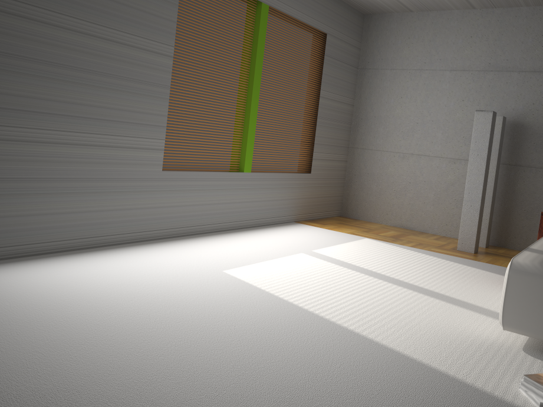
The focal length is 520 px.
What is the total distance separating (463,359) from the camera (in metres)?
2.89

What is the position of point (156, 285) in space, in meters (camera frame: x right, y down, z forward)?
(-0.78, 0.56, 3.59)

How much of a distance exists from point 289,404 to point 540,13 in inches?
249

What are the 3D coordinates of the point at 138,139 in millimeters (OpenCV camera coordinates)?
(-1181, -573, 4626)

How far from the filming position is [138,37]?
4428 millimetres

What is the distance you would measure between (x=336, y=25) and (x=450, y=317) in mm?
4835

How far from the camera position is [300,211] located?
282 inches

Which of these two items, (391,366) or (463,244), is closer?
(391,366)

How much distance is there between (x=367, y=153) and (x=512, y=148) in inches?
80.3

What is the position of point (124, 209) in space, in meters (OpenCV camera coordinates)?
(-1.30, 0.06, 4.63)

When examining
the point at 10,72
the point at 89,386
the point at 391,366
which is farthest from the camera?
the point at 10,72

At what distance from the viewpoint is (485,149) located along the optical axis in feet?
19.8

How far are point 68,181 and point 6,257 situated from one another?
712 mm

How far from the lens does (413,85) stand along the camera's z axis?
24.4ft

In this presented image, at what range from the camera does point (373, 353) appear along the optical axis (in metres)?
2.83

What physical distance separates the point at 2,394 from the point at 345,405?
1.36 metres

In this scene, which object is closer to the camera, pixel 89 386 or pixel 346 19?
pixel 89 386

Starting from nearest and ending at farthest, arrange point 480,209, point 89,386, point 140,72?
point 89,386, point 140,72, point 480,209

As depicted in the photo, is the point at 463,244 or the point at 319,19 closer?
the point at 463,244

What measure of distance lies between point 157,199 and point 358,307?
227 cm

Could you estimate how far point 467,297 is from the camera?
165 inches

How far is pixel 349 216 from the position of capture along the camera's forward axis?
811cm

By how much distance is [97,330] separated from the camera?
274cm
